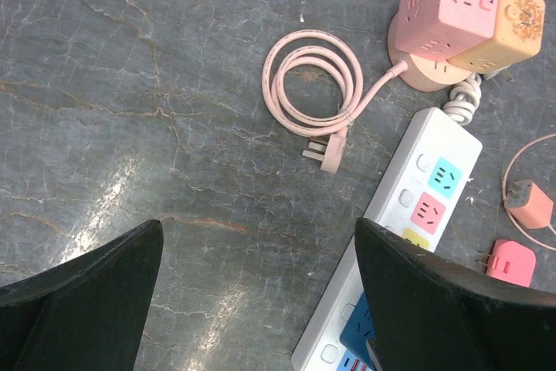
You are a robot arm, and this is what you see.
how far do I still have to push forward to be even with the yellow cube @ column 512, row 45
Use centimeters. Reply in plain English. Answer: 21 cm forward.
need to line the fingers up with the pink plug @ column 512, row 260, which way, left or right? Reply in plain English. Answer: For the pink plug @ column 512, row 260, it's right.
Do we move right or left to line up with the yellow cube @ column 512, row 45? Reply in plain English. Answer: My answer: right.
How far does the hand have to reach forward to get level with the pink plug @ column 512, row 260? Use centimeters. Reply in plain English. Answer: Close to 10 cm.
